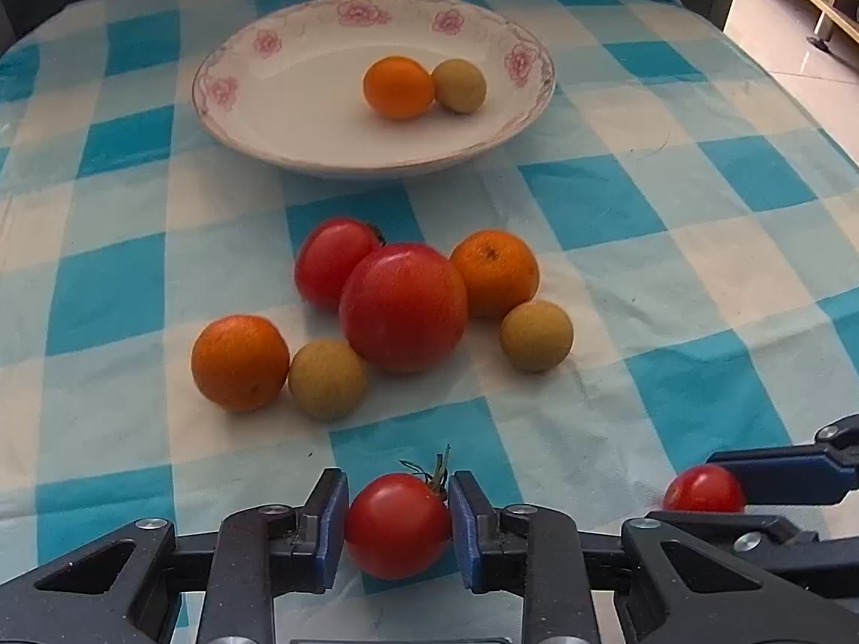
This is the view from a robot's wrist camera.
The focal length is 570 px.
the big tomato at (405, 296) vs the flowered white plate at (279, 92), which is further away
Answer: The flowered white plate.
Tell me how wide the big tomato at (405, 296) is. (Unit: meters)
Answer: 0.041 meters.
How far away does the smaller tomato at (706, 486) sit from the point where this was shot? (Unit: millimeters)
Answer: 147 millimeters.
